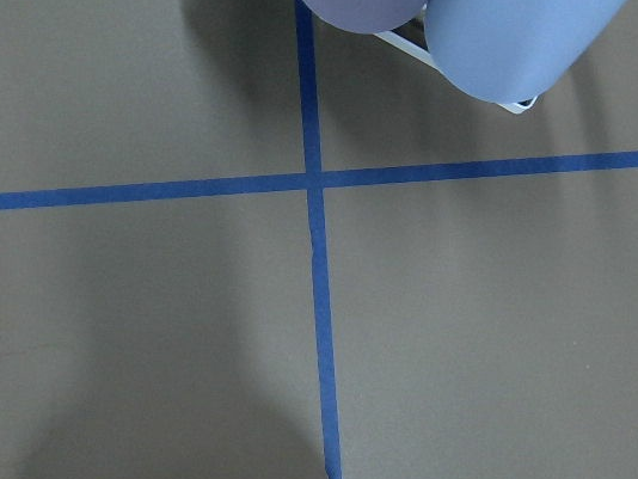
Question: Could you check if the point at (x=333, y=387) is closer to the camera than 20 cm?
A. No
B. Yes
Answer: A.

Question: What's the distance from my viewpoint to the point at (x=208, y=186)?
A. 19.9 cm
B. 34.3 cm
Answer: B.

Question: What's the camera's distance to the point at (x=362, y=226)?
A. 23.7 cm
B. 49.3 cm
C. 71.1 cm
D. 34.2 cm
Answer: D.

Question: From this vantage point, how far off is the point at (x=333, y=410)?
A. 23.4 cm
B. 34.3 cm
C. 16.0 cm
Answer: B.

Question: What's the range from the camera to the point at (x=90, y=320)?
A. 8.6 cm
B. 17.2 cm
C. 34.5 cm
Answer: C.

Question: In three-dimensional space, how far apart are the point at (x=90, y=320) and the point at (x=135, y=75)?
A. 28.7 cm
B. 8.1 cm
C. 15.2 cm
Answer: C.

